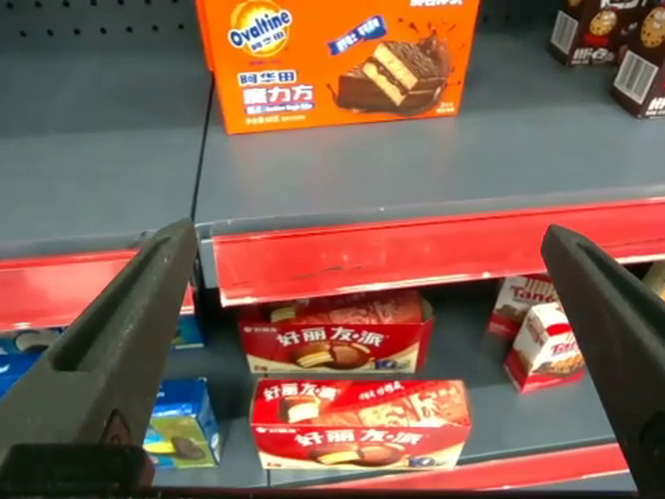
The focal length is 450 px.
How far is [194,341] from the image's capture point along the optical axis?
61.8 centimetres

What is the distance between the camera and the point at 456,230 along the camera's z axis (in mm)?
250

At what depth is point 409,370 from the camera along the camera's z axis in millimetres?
571

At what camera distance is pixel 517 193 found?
0.256 meters

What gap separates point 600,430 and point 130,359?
0.589m

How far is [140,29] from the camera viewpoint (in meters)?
0.405

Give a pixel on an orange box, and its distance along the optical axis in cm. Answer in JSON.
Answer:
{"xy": [341, 58], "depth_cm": 27.8}

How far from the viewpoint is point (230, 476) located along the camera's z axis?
1.685ft

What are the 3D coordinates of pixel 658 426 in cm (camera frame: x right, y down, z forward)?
(5.7, 3.1, 7.8)

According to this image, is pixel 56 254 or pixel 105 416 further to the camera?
pixel 56 254

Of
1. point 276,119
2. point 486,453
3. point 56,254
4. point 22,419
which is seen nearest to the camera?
point 22,419

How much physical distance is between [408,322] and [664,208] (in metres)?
0.298

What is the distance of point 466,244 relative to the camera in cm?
25.4

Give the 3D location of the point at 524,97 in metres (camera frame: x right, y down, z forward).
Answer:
(0.144, -0.115, 0.342)

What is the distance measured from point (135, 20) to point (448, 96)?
0.935ft

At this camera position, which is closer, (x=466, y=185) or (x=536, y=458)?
(x=466, y=185)

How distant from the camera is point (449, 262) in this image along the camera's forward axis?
256mm

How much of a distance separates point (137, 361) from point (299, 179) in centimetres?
19.0
